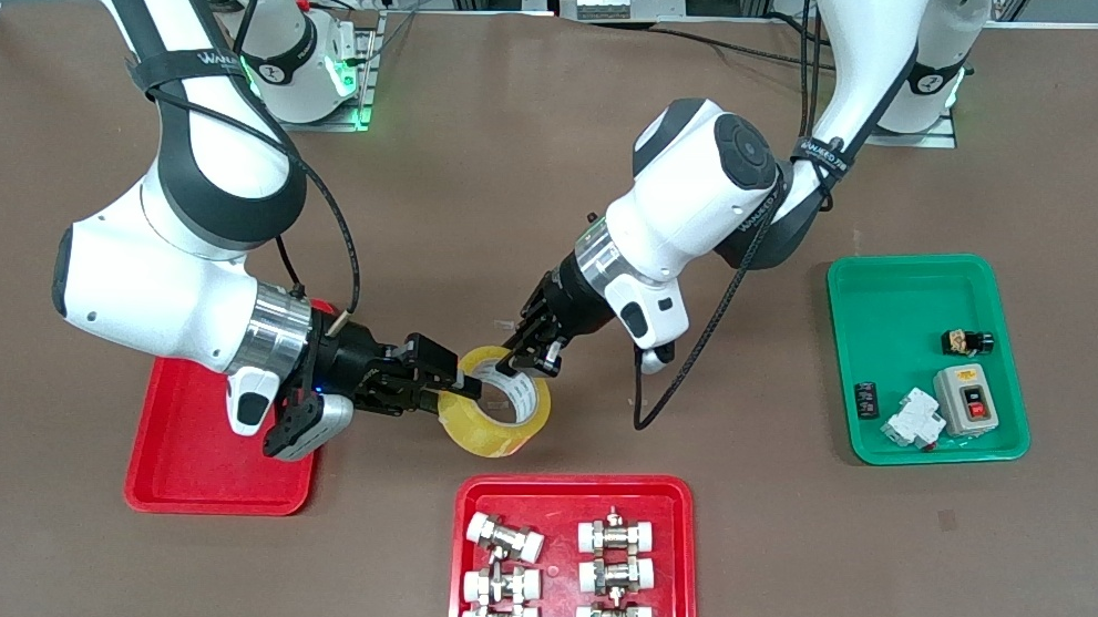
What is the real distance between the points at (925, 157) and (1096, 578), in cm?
71.3
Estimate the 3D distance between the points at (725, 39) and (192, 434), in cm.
112.3
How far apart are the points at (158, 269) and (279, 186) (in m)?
0.117
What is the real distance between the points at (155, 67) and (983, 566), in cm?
111.7
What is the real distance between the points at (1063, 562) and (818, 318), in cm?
48.9
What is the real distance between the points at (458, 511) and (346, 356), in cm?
43.3
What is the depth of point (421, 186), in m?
1.232
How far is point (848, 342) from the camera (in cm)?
111.6
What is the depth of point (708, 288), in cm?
116.7
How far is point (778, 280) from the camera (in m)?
1.172
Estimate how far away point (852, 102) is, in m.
0.652
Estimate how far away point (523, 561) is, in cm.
100.3
